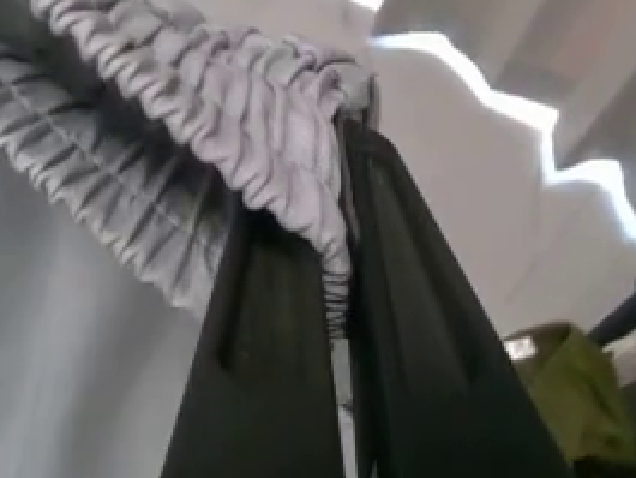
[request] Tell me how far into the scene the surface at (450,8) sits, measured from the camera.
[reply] Approximately 1.44 m
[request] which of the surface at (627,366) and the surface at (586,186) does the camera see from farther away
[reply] The surface at (586,186)
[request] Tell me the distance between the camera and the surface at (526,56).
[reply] Approximately 1.39 m
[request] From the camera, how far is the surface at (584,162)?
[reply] Approximately 1.40 m
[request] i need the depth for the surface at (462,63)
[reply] Approximately 1.49 m
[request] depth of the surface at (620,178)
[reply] Approximately 1.41 m
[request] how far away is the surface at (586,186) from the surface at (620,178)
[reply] Approximately 0.06 m
